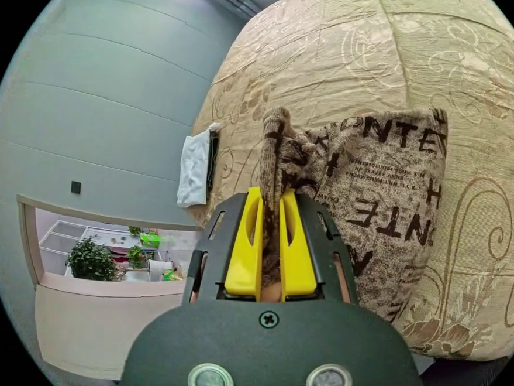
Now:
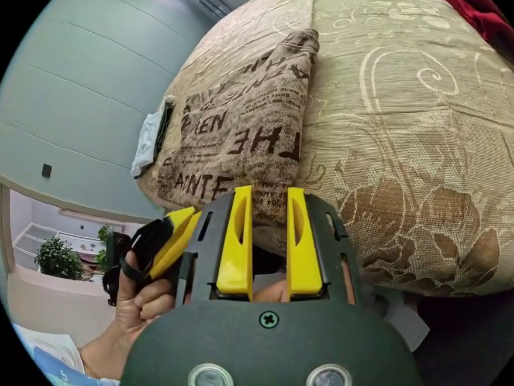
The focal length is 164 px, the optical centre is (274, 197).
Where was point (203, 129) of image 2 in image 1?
hidden
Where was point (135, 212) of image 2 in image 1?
[173, 220]
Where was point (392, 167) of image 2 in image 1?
[440, 311]
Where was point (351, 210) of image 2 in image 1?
[409, 330]
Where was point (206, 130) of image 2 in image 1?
hidden
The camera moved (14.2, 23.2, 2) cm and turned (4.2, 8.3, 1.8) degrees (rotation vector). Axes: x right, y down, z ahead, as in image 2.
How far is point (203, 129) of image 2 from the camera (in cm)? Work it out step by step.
Match in image 1: hidden, so can't triangulate
Estimated depth ≈ 28.0 cm
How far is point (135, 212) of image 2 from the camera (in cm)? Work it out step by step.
Match in image 1: (173, 220)
Lens distortion: too large to triangulate
Estimated depth ≈ 130.9 cm
